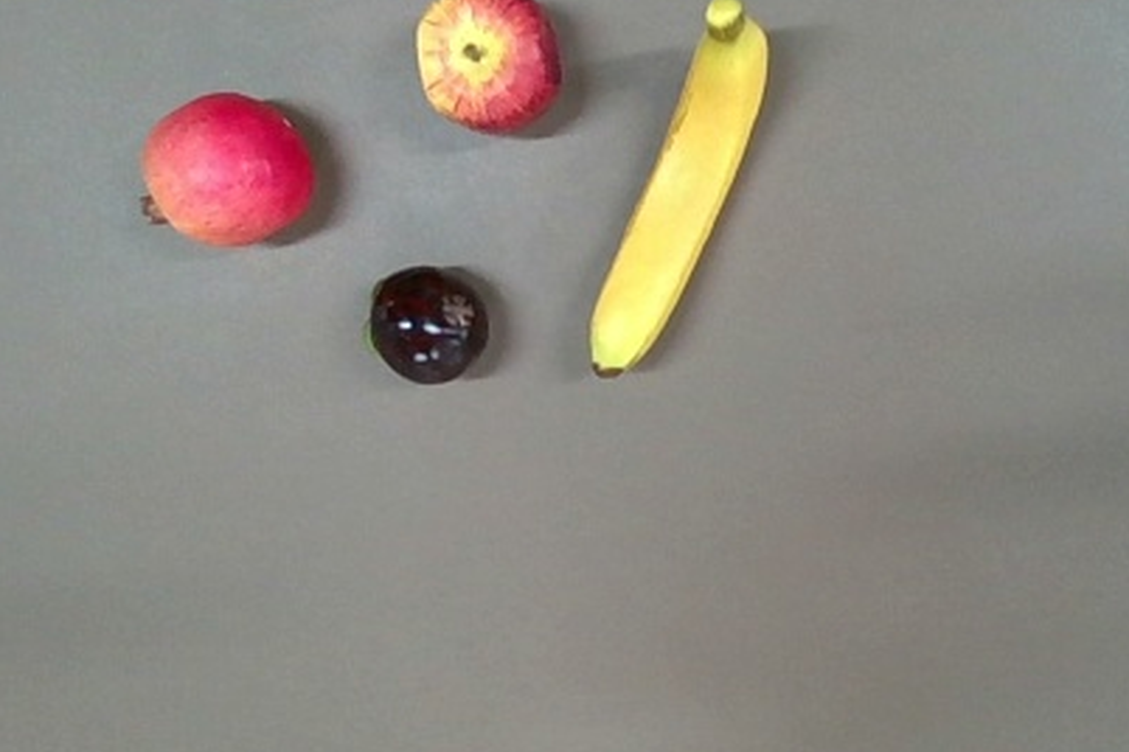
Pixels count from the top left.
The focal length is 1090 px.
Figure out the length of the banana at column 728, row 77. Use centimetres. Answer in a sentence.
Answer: The overall length of the banana at column 728, row 77 works out to 18.2 centimetres.
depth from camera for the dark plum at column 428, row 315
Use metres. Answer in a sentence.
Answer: Along the camera's viewing axis, the dark plum at column 428, row 315 is 0.547 metres out.
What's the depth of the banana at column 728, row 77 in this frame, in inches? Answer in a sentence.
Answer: In this image, the depth of the banana at column 728, row 77 is roughly 20.1 inches.
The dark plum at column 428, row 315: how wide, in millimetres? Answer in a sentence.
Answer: To fit around the dark plum at column 428, row 315, the fingers should spread 60 millimetres.
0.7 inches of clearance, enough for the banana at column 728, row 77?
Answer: No.
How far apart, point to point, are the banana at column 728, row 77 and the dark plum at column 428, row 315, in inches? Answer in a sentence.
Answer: The real-world distance between the banana at column 728, row 77 and the dark plum at column 428, row 315 is approximately 7.4 inches.
